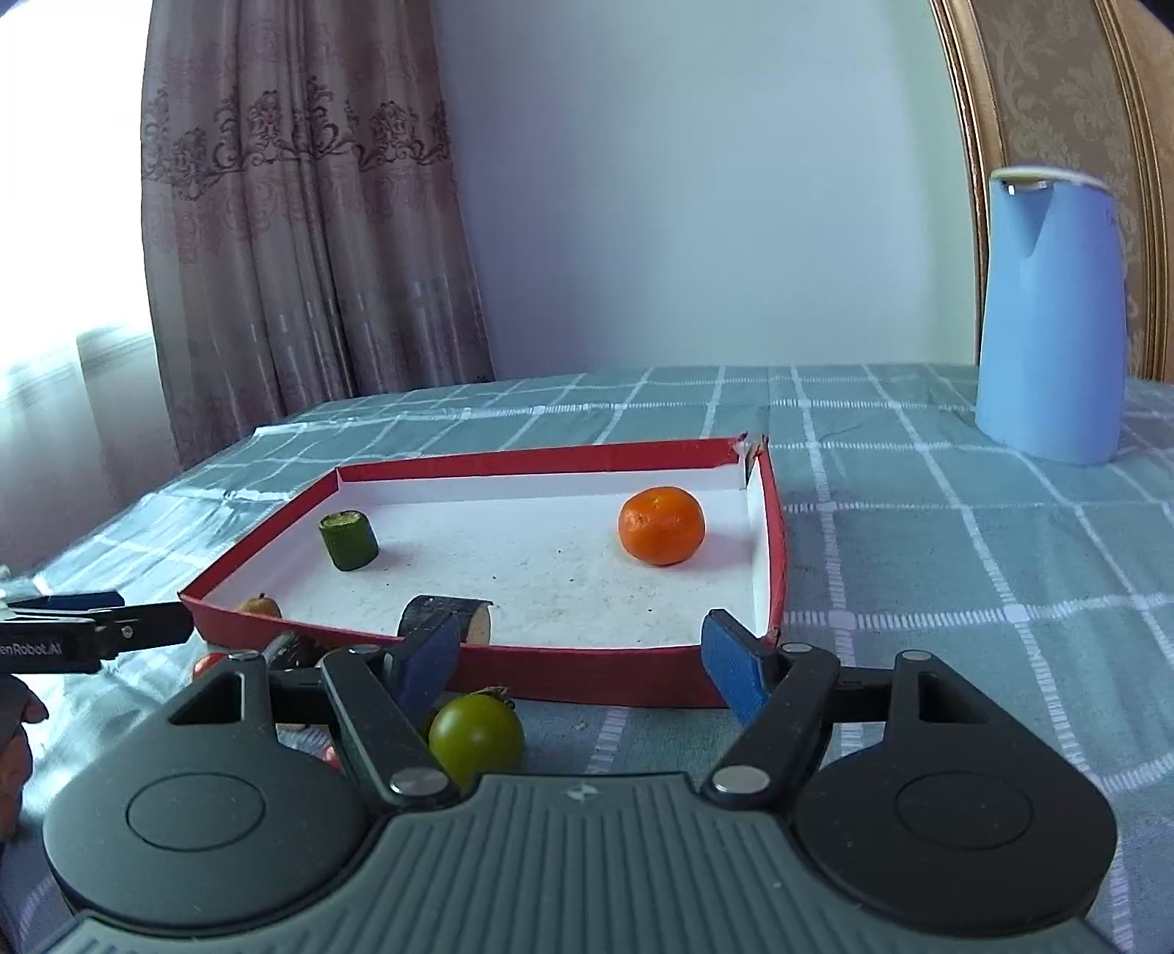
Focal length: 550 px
width check, the orange mandarin vs 0.022 m: is it wider
yes
How far back from the lens is the green tomato? In metres, please.
0.162 m
distance from camera to the orange mandarin? In metres, please.
0.271 m
Estimate the camera's range to the green cucumber stub. In metres, please.
0.319 m
